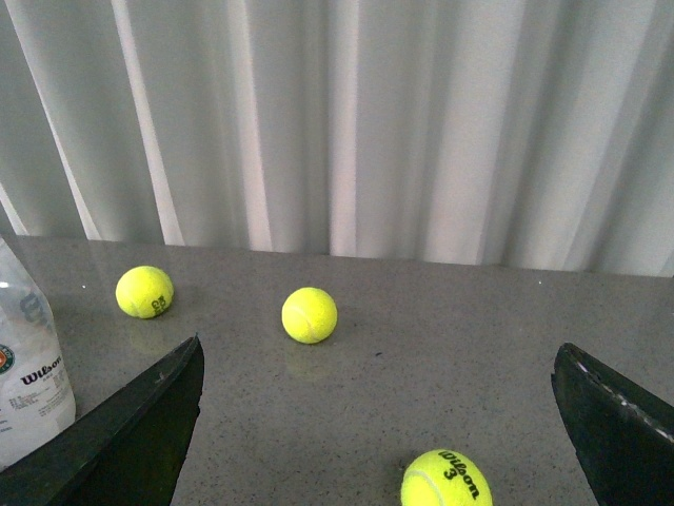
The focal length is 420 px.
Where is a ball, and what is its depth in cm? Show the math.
Pixel: (444, 480)
Edge pixels: (403, 477), (484, 477)
Span in the image = 484 - 403 = 81 px
Real span ≈ 6.0 cm
Distance from the camera = focal length · real span / span in the image = 420 · 6.0 / 81 = 31.1 cm
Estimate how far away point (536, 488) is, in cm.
36.1
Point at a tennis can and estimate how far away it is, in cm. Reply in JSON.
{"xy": [26, 369], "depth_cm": 33.2}
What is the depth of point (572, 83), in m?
0.564
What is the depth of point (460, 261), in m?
0.710
